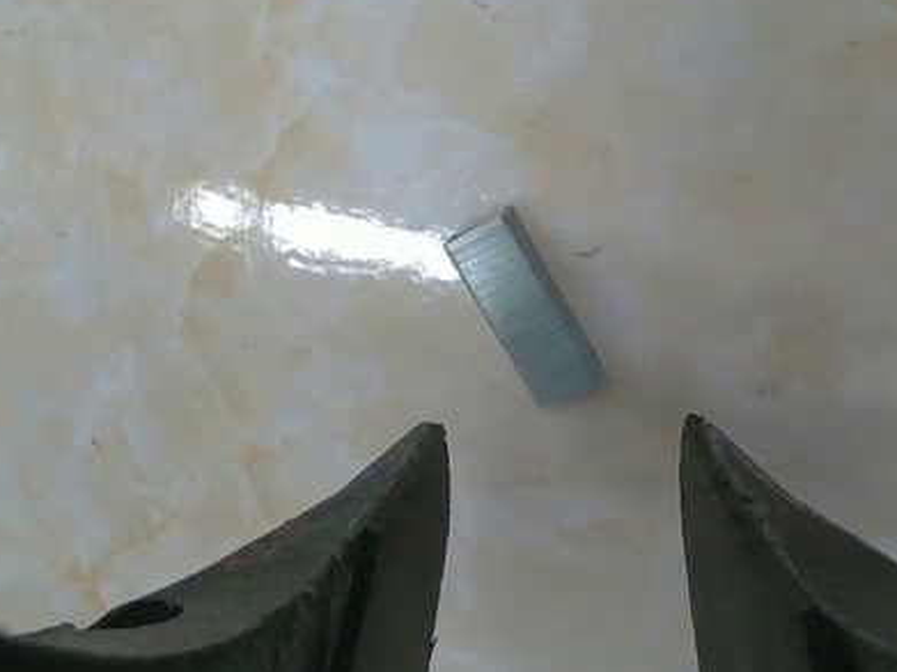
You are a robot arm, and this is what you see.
<question>How long do you think the short grey staple strip at <503, 271> is in m? Answer in JSON.</question>
<answer>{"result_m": 0.037}</answer>
<question>Let me know the depth of the short grey staple strip at <503, 271>. Report lengths in m. Answer in JSON.</question>
<answer>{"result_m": 0.163}</answer>
<question>how wide the short grey staple strip at <503, 271> is in m? Answer in JSON.</question>
<answer>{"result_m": 0.014}</answer>
